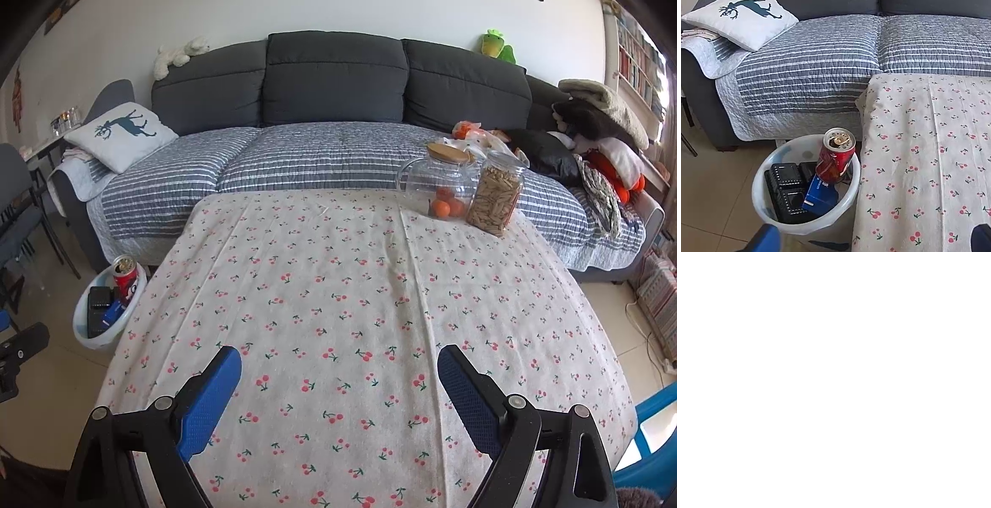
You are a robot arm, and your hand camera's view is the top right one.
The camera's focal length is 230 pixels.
### Estimate the camera's range to the surface at (702, 143). In centimetres, please. Format: JSON
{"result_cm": 110.1}

### the surface at (900, 118) or the surface at (834, 77) nearer to camera
Format: JSON
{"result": "surface at (900, 118)"}

### Estimate how far from the lens the crushed red soda can at (836, 159) is. In centimetres, please. Format: JSON
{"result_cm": 33.0}

### Quick one: depth of the blue carton at (820, 196) in centimetres? Format: JSON
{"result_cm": 34.4}

### The surface at (967, 42) further away than the pale plastic bin at (762, 189)? Format: JSON
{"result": true}

### Depth of the surface at (688, 88) minus depth of the surface at (856, 198) in centimetres? Format: JSON
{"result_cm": 46.2}

### What's the distance between the crushed red soda can at (836, 159) and the blue carton at (820, 196) in centimetres? Format: JSON
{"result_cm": 6.7}

### How far is the surface at (970, 26) from me, looking through this camera in centimetres? Format: JSON
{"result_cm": 70.9}

